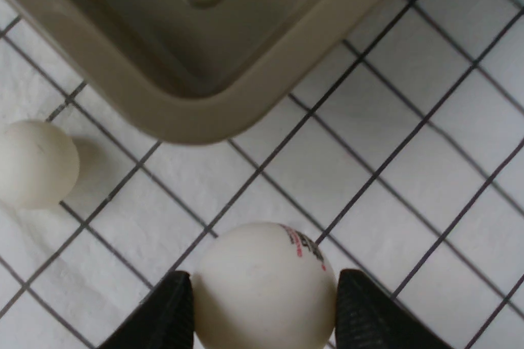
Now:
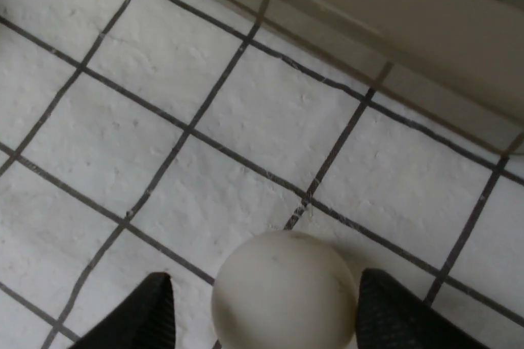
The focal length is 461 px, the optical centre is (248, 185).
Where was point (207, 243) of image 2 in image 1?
out of view
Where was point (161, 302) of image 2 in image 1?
on the gripper
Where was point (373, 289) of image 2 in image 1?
on the gripper
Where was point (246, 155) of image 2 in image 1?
[36, 67]
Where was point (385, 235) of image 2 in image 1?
[118, 137]
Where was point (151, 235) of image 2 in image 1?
out of view
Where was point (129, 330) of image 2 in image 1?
on the gripper
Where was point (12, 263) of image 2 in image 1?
out of view
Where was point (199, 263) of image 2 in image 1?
out of view
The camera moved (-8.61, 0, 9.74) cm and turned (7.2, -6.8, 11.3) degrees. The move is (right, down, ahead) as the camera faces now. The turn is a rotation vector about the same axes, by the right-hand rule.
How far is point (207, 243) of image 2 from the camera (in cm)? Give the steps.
Match in image 1: out of view, so can't triangulate
Estimated depth: about 15.4 cm
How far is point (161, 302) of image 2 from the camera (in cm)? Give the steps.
Match in image 1: it moves with the camera, so can't triangulate
Estimated depth: about 10.2 cm
